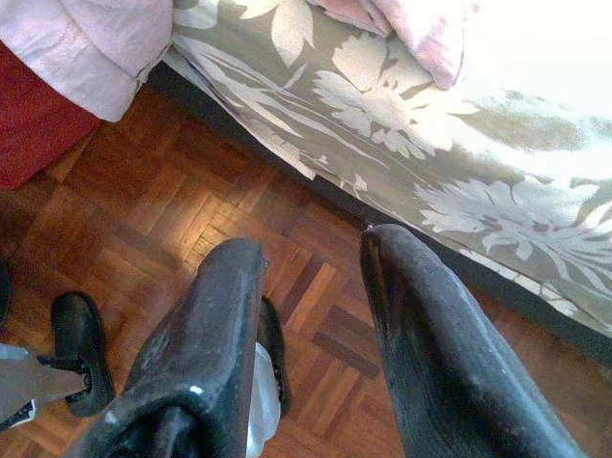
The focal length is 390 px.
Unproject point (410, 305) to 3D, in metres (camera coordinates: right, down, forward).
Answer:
(0.018, 0.014, 0.069)

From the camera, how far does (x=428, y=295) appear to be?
66 mm

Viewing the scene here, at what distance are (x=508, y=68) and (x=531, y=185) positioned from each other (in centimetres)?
8.5

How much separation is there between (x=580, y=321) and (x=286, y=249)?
0.423 meters

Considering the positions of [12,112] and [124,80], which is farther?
[12,112]

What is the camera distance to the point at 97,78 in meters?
0.309

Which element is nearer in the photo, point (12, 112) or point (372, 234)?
point (372, 234)

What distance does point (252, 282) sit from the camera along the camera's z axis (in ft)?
0.244

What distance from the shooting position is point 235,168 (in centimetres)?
66.2

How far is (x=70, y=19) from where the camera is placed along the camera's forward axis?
0.850 ft

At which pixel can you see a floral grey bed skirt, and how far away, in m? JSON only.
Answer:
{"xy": [403, 131], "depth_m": 0.279}

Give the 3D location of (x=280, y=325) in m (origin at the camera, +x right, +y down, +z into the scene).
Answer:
(-0.046, 0.168, 0.668)

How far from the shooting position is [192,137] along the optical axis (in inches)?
26.02

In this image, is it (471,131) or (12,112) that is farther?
(12,112)

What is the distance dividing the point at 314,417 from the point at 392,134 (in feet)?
1.832

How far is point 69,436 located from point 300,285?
1.503 ft

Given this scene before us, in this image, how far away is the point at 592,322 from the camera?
438 mm

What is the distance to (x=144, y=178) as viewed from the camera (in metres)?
0.661
